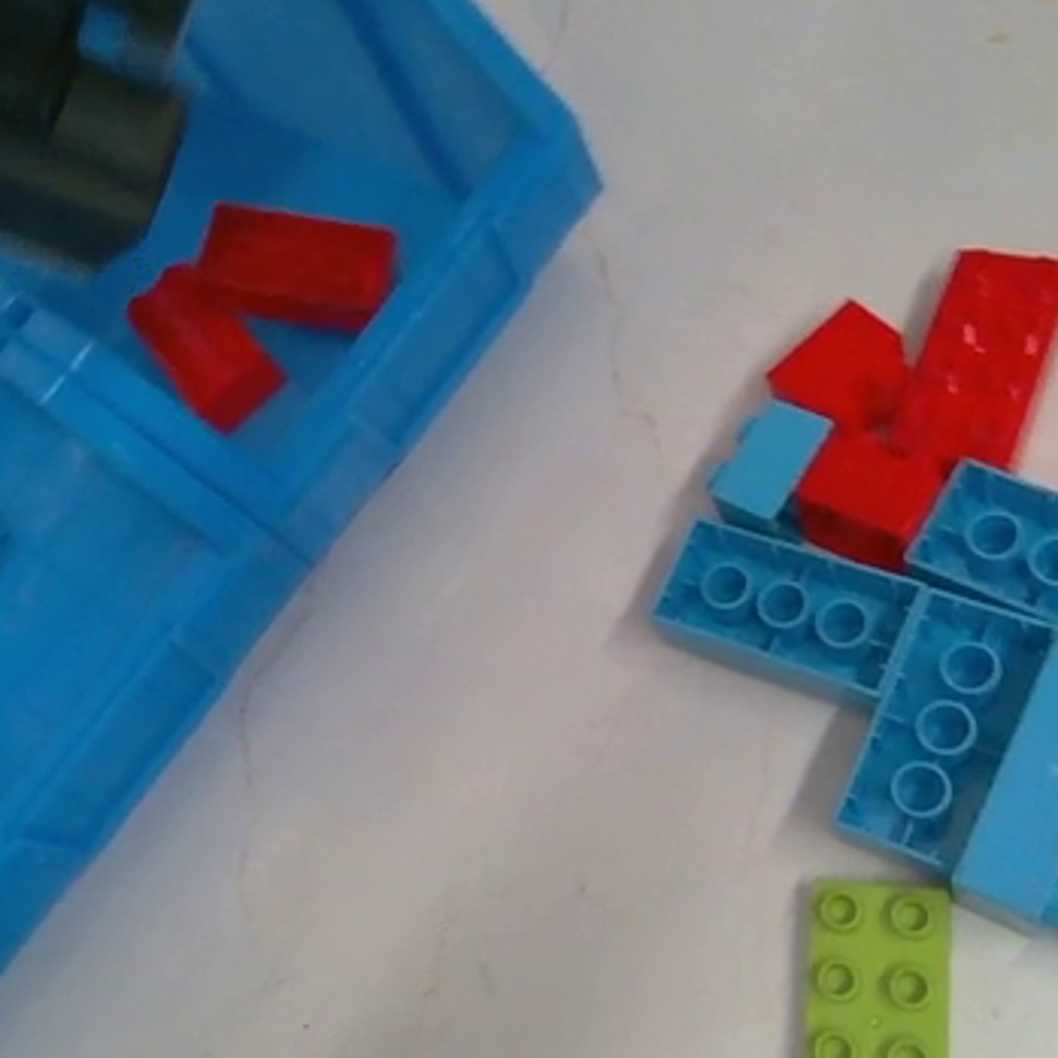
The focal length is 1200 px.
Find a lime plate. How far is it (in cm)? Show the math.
Location: (877, 1026)
Edge pixels: (805, 1028), (948, 1031)
Size in pixels = √((948 - 805)² + (1031 - 1028)²) = 143 px
True size ≈ 3.1 cm
Distance from the camera = focal length · true size / size in pixels = 1200 · 3.1 / 143 = 26.0 cm
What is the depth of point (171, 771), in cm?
38.5
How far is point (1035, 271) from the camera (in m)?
0.316
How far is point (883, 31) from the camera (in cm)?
38.9
